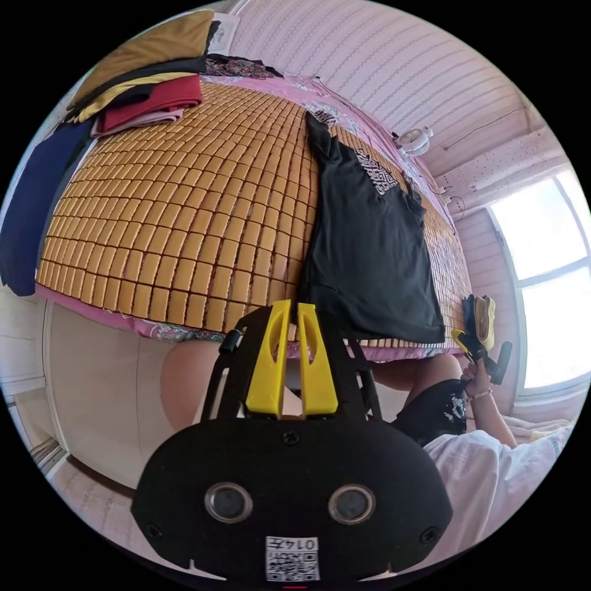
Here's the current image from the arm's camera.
sensor-to-pixel x=434, y=364 distance: 51.5 centimeters
closer: pixel x=225, y=187 or pixel x=327, y=225: pixel x=225, y=187
sensor-to-pixel x=157, y=374 distance: 60.5 centimeters
distant one of pixel x=199, y=223, pixel x=417, y=334: pixel x=417, y=334
